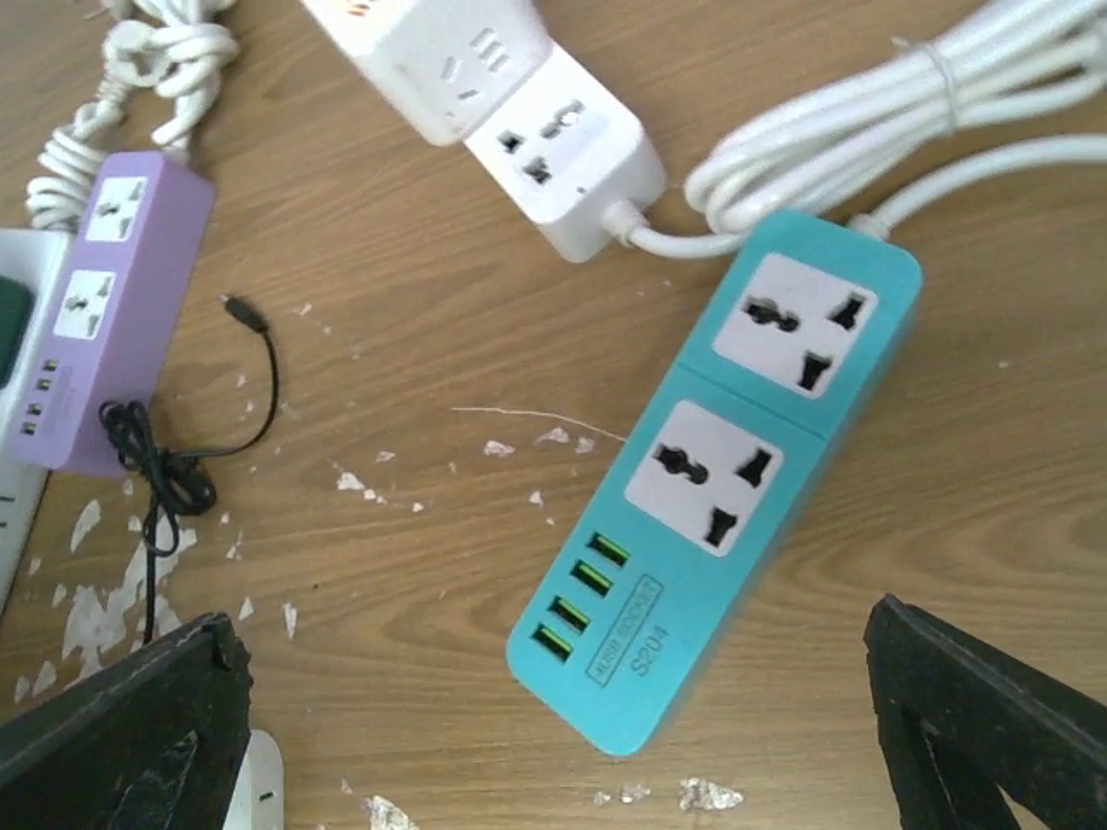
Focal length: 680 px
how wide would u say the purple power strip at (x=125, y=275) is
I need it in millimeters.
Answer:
approx. 56 millimeters
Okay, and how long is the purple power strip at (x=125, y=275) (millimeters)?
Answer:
approx. 153 millimeters
